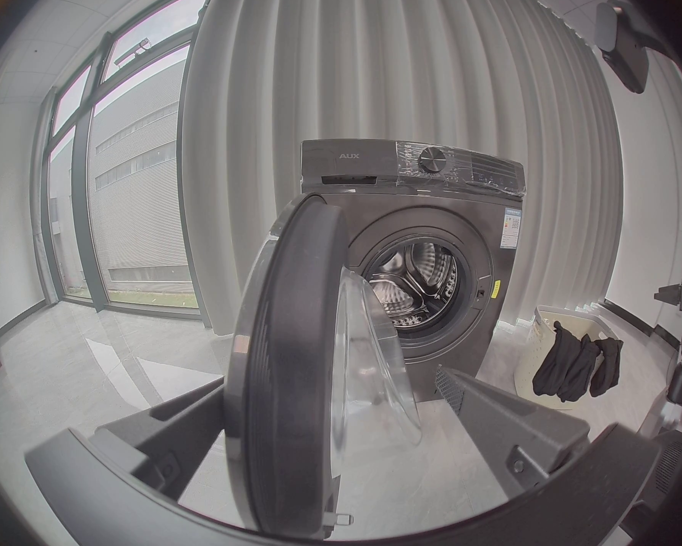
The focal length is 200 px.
What is the distance between the camera and point (213, 301), in cm? Format: JSON -> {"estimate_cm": 92.6}
What depth does the camera see point (296, 184) at, in cm? Format: JSON -> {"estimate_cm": 78.8}
How far does the camera sit from point (426, 300), in cm? Format: JSON -> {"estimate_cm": 80.8}
Where along the depth axis is point (253, 197), counting from the camera, in cm? Format: JSON -> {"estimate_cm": 78.3}
So how far away from us is point (351, 127) in this picture, in cm? Format: JSON -> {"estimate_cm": 73.0}
